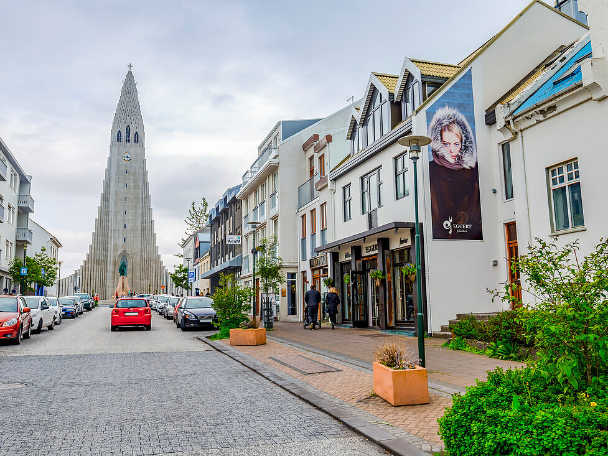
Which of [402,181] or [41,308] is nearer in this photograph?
[402,181]

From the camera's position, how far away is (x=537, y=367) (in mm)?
4760

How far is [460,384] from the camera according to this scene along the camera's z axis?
8632 mm

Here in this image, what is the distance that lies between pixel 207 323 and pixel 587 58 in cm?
1763

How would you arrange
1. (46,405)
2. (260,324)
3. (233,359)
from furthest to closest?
(260,324) > (233,359) > (46,405)

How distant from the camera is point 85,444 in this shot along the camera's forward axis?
5.57m

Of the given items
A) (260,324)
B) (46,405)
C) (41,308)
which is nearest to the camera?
(46,405)

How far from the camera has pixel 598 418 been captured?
3900mm

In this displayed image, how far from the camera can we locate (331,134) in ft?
92.8

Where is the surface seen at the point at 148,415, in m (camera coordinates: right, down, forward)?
(-2.01, 2.43, 6.93)

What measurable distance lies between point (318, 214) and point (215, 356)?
50.0ft

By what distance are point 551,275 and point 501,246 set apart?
13.1 metres

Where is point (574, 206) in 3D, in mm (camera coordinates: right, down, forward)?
(6588, -516, 13020)

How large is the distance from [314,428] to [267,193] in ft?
101

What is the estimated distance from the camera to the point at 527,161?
14.5 meters

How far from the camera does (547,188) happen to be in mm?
13772

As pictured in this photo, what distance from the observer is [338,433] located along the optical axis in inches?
238

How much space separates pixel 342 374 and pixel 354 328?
40.0 feet

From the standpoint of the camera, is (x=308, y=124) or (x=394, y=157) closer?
(x=394, y=157)

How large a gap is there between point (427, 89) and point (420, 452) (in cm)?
1548

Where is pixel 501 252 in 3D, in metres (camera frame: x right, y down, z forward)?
(6.54, 0.80, 17.65)

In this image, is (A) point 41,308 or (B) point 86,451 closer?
(B) point 86,451

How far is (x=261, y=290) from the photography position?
2640 centimetres
